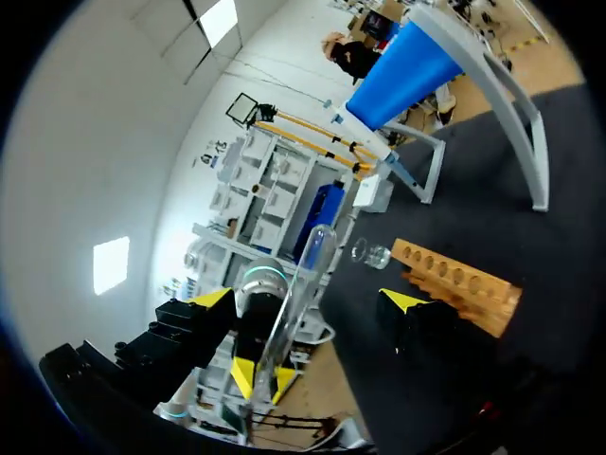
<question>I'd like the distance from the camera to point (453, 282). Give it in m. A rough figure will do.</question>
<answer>0.2 m</answer>
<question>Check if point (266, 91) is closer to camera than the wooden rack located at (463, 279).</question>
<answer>no</answer>
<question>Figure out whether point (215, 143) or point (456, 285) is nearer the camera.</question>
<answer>point (456, 285)</answer>
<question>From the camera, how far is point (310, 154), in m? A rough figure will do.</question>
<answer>2.1 m</answer>
